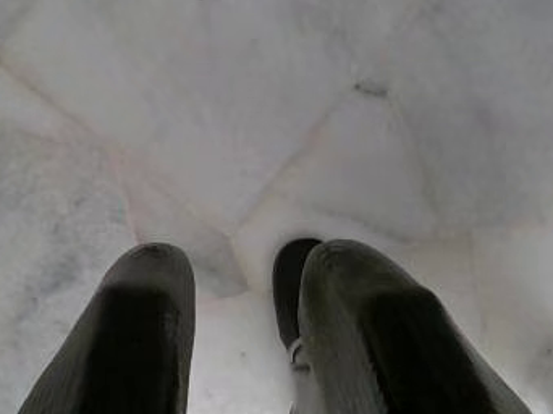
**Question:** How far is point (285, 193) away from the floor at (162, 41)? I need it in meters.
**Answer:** About 0.200 meters.

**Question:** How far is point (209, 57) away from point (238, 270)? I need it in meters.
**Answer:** About 0.218 meters.

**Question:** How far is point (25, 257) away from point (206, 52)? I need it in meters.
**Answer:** About 0.283 meters.

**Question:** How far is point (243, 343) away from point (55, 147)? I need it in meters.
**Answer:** About 0.279 meters.

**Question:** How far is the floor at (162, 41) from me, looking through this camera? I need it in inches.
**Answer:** Estimated at 26.3 inches.

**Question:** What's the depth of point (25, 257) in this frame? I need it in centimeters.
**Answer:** Roughly 66.3 centimeters.

